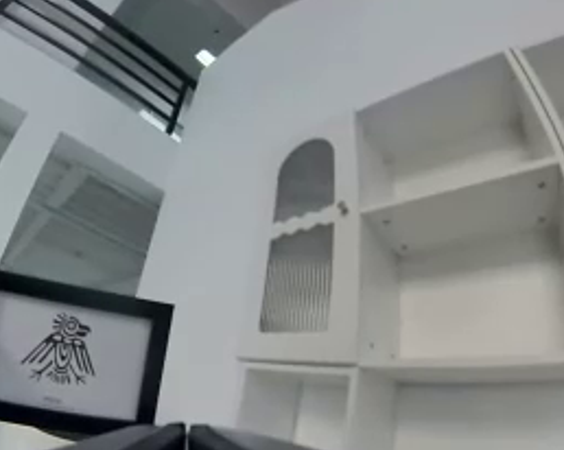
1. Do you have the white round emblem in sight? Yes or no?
No
